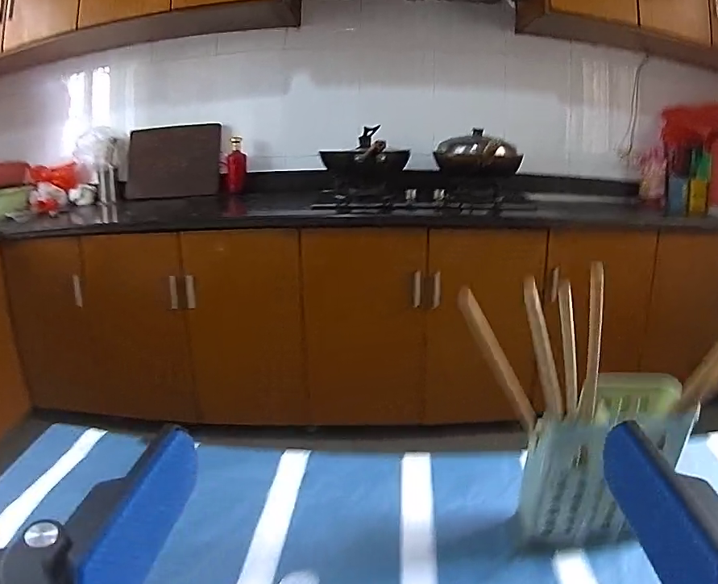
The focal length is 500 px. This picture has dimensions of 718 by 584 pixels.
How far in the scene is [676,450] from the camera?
320 millimetres

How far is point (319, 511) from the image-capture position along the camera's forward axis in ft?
1.398

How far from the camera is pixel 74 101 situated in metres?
1.843

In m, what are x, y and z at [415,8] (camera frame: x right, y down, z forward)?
(0.204, -1.130, 1.738)

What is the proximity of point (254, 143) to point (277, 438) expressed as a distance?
1.122 m

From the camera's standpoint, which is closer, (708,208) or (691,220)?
(691,220)

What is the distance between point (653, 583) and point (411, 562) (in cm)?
20.6

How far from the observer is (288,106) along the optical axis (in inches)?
72.80

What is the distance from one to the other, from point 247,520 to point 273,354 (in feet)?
3.691

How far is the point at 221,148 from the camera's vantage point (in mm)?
1854

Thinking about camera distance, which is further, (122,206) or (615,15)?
(122,206)

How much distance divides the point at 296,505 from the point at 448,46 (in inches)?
71.98

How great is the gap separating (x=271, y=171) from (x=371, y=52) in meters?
0.616

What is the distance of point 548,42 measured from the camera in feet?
5.754

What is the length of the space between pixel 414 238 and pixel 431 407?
562mm

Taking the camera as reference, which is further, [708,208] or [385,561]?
[708,208]

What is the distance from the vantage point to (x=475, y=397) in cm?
157.0

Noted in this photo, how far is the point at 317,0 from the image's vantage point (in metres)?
1.734

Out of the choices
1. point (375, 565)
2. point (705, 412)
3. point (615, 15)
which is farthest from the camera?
point (705, 412)

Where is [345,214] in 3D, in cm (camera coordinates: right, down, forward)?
(-4.1, -22.3, 141.7)

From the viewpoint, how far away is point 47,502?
39.6 cm

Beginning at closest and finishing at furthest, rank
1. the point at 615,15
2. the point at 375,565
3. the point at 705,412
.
the point at 375,565, the point at 615,15, the point at 705,412

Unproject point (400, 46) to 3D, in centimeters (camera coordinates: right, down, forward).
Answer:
(15.0, -96.7, 178.2)
